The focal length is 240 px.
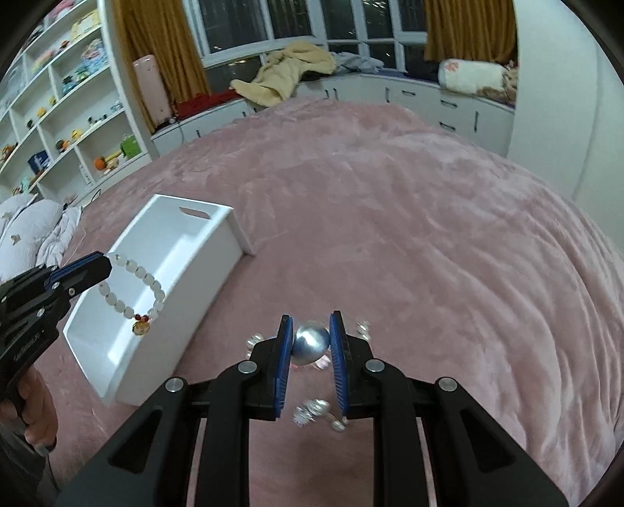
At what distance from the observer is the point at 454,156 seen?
47.5cm

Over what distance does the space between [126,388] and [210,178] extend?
46.8cm

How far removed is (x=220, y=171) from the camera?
0.513m

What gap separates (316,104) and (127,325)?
1.017 m

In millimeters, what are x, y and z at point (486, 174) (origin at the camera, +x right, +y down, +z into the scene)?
(389, -190, 409)

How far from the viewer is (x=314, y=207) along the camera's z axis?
0.405m

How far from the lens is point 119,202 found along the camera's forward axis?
0.714 m

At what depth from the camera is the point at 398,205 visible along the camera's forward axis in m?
0.383

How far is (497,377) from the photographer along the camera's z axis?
7.10 inches

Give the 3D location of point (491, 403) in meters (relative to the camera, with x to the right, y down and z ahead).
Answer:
(0.188, 0.151, 0.163)

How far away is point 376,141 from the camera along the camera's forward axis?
1.773ft

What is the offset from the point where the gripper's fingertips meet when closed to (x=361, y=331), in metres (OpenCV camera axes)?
(0.055, 0.046, 0.131)

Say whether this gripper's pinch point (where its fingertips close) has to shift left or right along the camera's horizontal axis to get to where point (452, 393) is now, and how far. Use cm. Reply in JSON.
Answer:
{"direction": "right", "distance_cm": 4.5}

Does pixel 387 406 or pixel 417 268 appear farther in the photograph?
pixel 417 268

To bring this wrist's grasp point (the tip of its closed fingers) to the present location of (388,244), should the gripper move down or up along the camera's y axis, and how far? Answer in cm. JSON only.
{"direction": "up", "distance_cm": 5.7}

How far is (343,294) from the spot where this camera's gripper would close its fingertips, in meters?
0.170

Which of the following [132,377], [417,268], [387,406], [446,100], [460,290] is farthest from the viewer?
[446,100]

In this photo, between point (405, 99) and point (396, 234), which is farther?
point (405, 99)

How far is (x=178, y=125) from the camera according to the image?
4.057ft

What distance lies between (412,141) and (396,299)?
0.463 m

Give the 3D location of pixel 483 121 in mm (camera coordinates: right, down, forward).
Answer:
(1028, -829, 985)

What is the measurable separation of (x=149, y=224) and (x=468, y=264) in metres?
0.502

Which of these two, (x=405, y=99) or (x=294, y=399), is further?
(x=405, y=99)

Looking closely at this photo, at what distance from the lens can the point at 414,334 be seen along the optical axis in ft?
0.797

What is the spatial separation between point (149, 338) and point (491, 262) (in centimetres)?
45.1

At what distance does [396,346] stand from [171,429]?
239 millimetres

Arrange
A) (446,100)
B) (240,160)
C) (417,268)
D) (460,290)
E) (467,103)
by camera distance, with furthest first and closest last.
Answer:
1. (446,100)
2. (467,103)
3. (240,160)
4. (417,268)
5. (460,290)
